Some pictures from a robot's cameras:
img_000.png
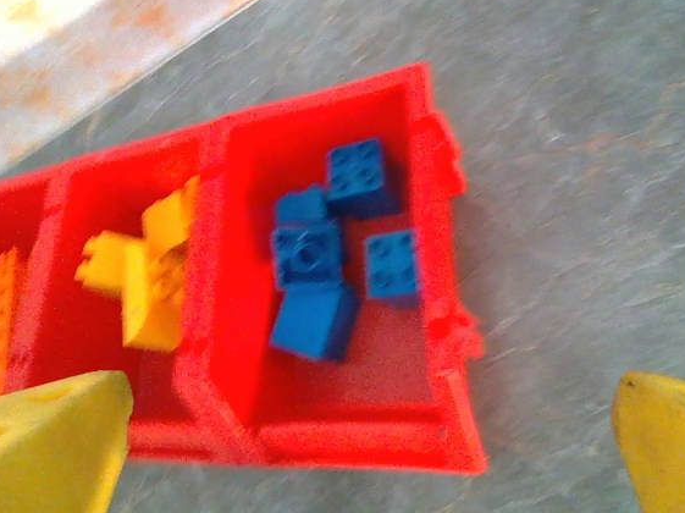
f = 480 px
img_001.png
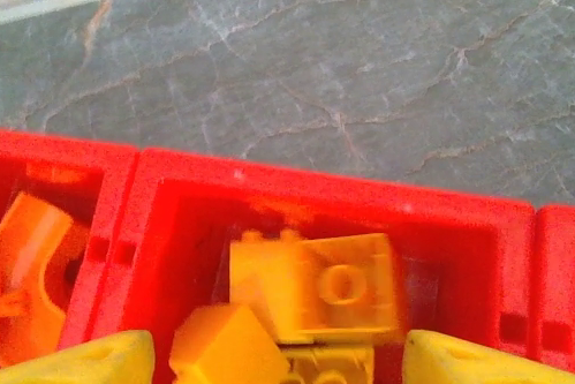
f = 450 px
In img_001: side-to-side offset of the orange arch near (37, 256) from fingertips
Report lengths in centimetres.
10.5 centimeters to the left, more or less.
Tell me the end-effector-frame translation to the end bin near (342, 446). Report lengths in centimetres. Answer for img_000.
The fingertips need to go 1.4 centimeters to the left, 11.9 centimeters down and 8.2 centimeters forward.
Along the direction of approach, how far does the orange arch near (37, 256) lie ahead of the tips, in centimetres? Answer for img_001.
I'd say 9.2 centimeters.
